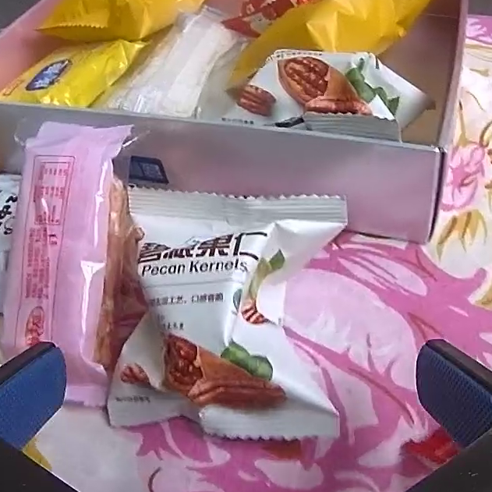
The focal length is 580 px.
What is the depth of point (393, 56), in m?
0.299
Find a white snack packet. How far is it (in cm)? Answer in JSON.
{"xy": [208, 356], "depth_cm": 15.0}
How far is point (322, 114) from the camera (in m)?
0.196
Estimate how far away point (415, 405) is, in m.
0.167
